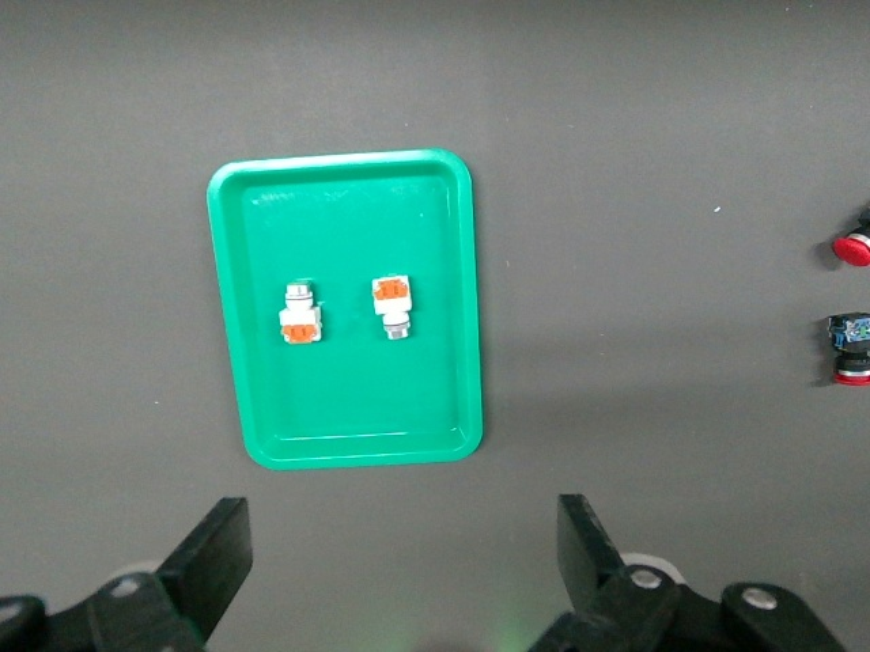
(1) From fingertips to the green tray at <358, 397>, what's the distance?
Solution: 0.439 metres
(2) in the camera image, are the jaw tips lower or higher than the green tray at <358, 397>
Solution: lower
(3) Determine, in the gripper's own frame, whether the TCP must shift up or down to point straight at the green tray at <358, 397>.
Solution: down
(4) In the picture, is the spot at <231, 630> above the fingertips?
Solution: no
